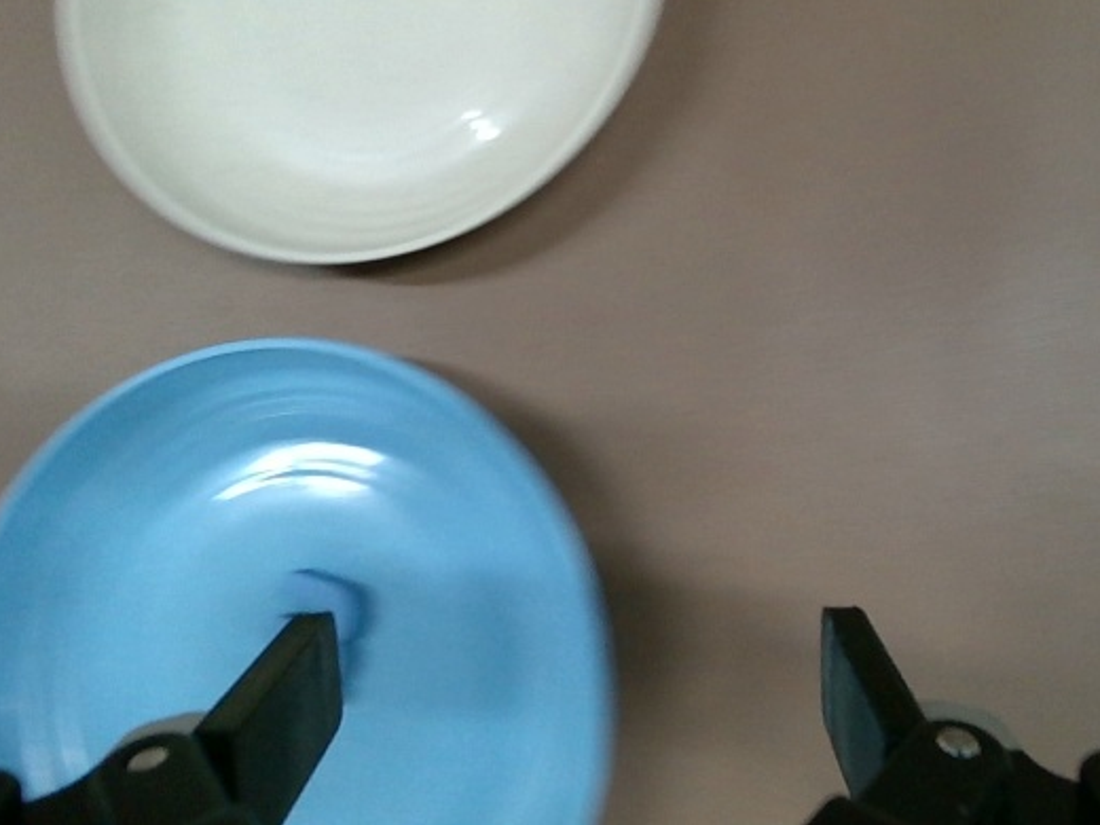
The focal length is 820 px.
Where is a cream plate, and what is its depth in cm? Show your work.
Pixel: (345, 28)
Edges: (60, 37), (650, 37)
Size in the image = 650 - 60 = 590 px
True size: about 20.1 cm
Depth = focal length * true size / size in the image = 820 * 20.1 / 590 = 27.9 cm
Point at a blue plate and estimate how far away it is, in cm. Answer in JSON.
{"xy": [252, 483], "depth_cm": 25.0}
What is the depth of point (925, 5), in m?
0.255
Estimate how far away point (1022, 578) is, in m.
0.228
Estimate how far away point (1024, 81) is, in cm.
24.7
